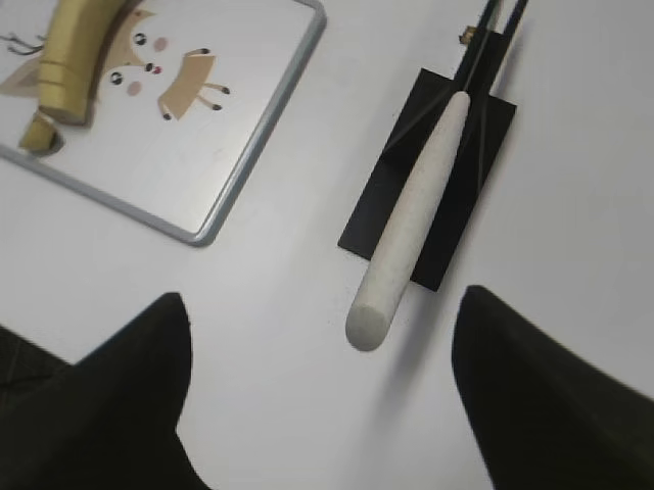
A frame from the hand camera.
Question: Need the closer of point 267,455 and point 206,39 to the camera.
Answer: That would be point 267,455.

Question: From this vantage point, how far off is point 260,117? (Unit: inches)
Answer: 14.8 in or so.

Question: What's the distance between point 267,455 and point 543,121? (Unit: inches)
Answer: About 12.1 in.

Question: Would you say point 543,121 lies more than 6 in from where the camera is?
Answer: Yes.

Question: I'm checking: point 224,148 further than 23 in from the camera?
Answer: No.

Question: Compute the depth of point 409,432 in camera coordinates. (Unit: inches)
Answer: Roughly 13.1 in.

Question: What is the distance between the camera and point 128,141? (Unit: inches)
Answer: Depth: 14.8 in.

